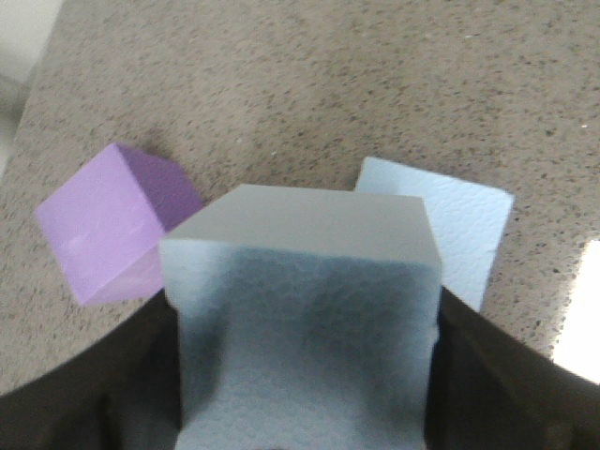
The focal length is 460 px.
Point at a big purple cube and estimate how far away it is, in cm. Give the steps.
Pixel: (105, 220)
Endpoints: (65, 274), (184, 175)
Size in pixels = √((184 − 65)² + (274 − 175)²) = 155 px
Physical size ≈ 8.4 cm
Depth = focal length × physical size / size in pixels = 460 × 8.4 / 155 = 24.9 cm
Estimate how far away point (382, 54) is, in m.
0.260
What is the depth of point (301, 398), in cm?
9.6
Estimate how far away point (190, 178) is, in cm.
28.8
